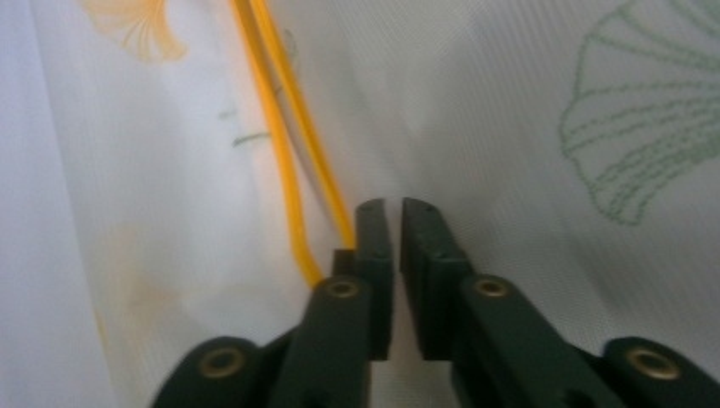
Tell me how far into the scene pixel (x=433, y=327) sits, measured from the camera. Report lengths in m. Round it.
0.08 m or so.

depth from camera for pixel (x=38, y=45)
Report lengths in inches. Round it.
The camera is 5 in from pixel (x=38, y=45).

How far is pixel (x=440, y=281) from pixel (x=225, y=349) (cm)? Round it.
Around 4 cm.

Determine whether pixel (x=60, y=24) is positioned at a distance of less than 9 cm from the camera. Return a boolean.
false

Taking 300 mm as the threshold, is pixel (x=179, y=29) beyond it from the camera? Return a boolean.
false

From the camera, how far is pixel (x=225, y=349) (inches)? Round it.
About 2 in.

